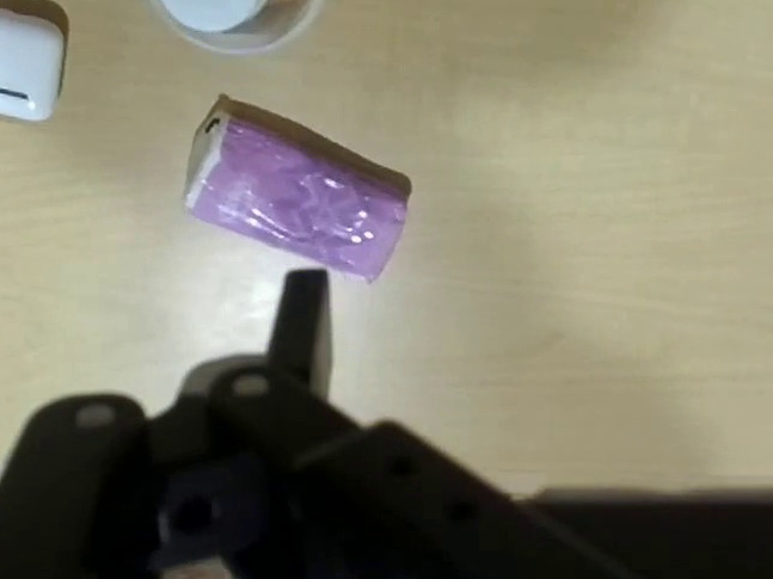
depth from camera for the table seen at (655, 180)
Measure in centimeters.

Looks like 50.2 cm.

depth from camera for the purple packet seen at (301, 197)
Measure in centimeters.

Looks like 47.2 cm.

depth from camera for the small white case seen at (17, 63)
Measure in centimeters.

Looks like 43.8 cm.

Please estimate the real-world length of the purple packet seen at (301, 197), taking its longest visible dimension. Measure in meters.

It's 0.122 m long.

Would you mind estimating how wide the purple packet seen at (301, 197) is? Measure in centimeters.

roughly 6.6 cm

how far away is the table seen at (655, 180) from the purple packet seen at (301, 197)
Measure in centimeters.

It comes to 20.1 cm.

